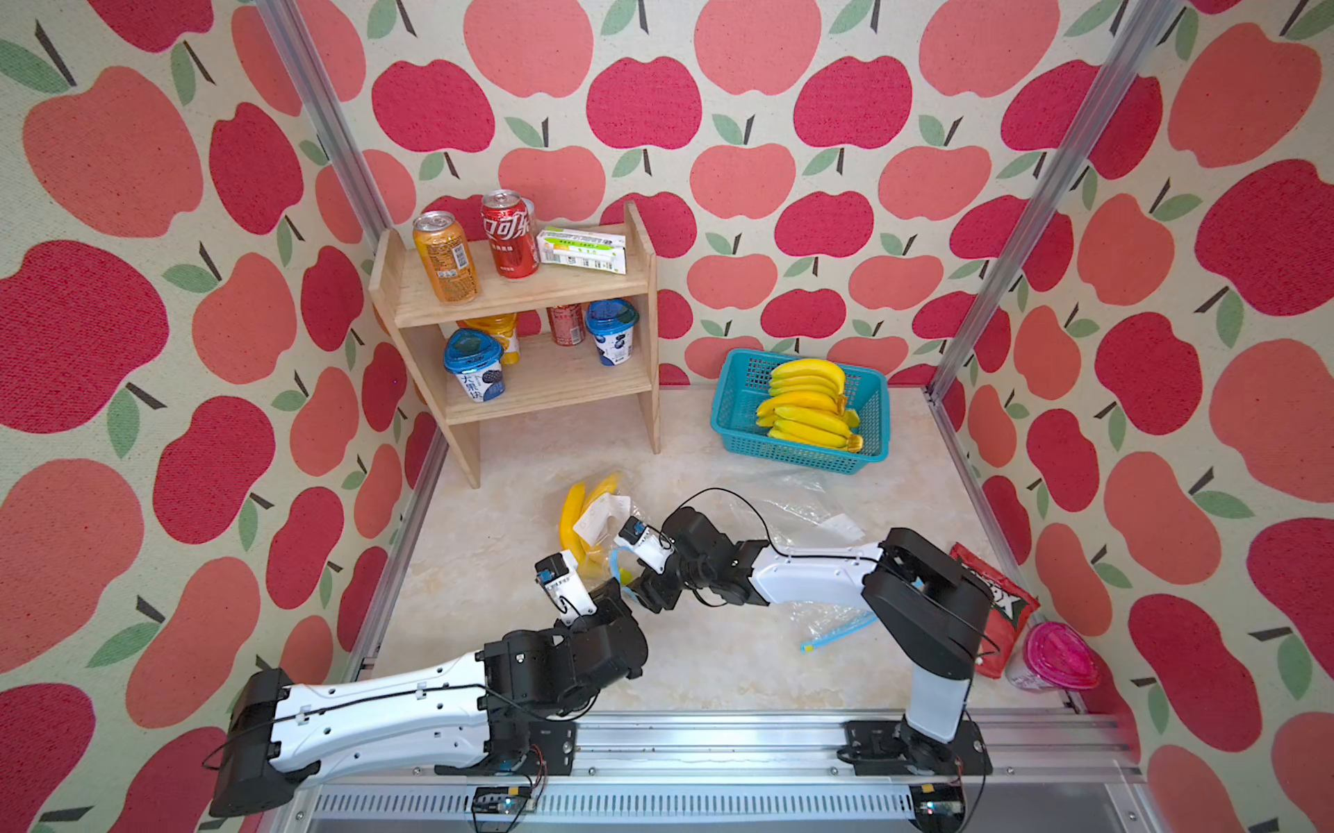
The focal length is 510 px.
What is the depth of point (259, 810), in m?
0.482
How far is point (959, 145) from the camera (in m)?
0.858
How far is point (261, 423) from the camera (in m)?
0.682
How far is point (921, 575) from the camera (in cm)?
55.1
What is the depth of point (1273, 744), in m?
0.574
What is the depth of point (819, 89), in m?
0.808
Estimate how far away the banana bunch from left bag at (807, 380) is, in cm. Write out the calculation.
Opposite edges: (769, 380), (845, 380)
Physical span ≈ 15.9 cm
Span in the image = 845 - 769 = 76 px
Distance = focal length × physical span / span in the image = 510 × 15.9 / 76 = 106.7 cm
